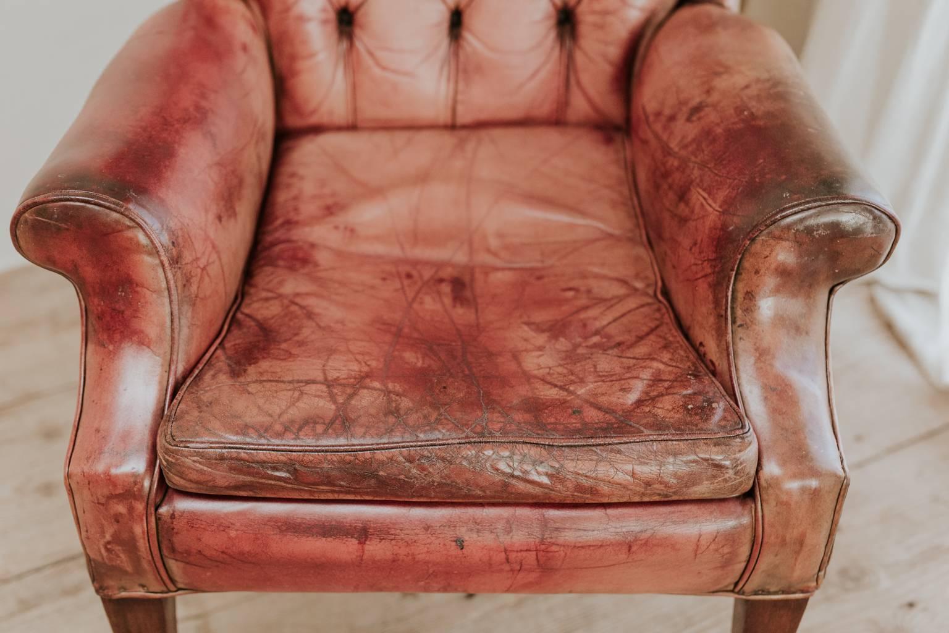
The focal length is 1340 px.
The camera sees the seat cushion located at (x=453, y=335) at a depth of 137.9 centimeters.
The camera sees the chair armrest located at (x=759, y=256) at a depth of 127.1 centimeters.
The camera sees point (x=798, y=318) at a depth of 129.6 centimeters.
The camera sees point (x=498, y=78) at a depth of 165.6 centimeters.
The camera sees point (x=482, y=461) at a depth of 123.6 centimeters.
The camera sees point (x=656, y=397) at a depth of 128.0 centimeters.
